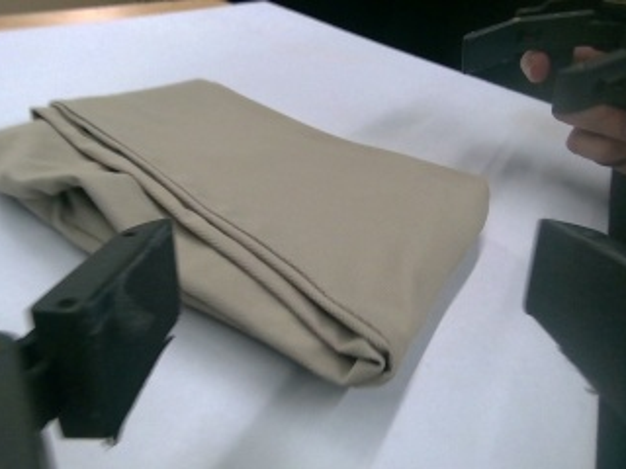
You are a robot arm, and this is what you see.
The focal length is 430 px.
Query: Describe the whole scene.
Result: A folded piece of tan fabric lies on a white surface. Dark gripper jaws show at the left and right edges, and at the upper right some fingers are visible beside another dark device.
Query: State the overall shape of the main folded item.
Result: It is roughly rectangular, with a rounded corner on the right.
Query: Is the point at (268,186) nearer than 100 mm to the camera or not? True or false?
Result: False.
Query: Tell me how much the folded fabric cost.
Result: The photo can't show its price.
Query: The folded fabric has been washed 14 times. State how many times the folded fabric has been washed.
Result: 14 times.
